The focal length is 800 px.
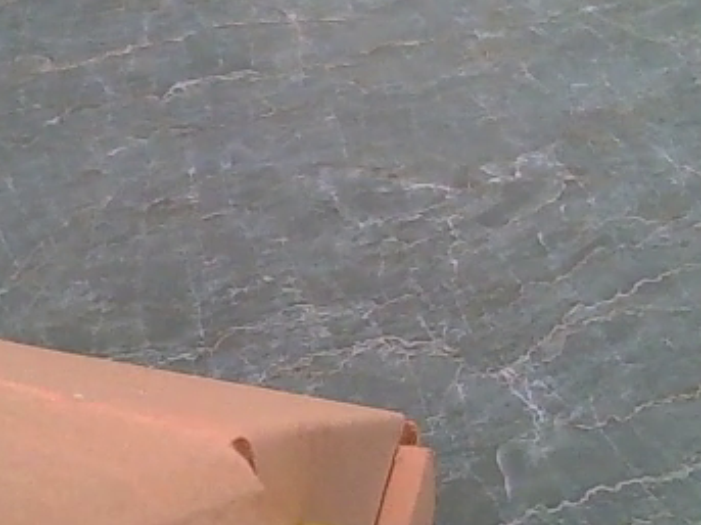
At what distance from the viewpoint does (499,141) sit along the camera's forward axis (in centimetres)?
28.0

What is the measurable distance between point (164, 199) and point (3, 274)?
0.196ft

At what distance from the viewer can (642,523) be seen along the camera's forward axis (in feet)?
0.612

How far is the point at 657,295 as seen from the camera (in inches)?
9.07

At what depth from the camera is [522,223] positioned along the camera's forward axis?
0.253m

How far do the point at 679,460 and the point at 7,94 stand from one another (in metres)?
0.285

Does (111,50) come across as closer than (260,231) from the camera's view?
No

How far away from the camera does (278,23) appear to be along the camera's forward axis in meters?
0.345

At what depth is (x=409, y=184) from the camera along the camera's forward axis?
0.269 m

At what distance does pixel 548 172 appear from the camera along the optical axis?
26.7 centimetres

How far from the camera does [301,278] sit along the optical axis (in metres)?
0.245

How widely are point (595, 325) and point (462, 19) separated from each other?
162 mm

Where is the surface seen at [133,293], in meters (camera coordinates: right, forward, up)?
(-0.068, 0.246, -0.010)

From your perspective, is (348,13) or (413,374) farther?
(348,13)

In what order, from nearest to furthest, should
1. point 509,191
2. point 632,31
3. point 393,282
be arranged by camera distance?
point 393,282 < point 509,191 < point 632,31

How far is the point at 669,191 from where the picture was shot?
0.258 meters

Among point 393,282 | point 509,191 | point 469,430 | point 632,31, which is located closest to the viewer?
point 469,430

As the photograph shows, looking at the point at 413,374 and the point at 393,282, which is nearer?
the point at 413,374

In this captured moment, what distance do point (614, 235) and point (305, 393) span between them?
0.345 ft

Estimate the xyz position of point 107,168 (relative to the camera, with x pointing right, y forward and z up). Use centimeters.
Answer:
(-9.0, 28.8, 3.5)

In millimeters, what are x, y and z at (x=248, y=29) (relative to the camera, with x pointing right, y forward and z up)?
(-45, 344, 101)

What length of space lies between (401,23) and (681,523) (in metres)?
0.225

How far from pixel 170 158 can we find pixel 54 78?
8.6 cm
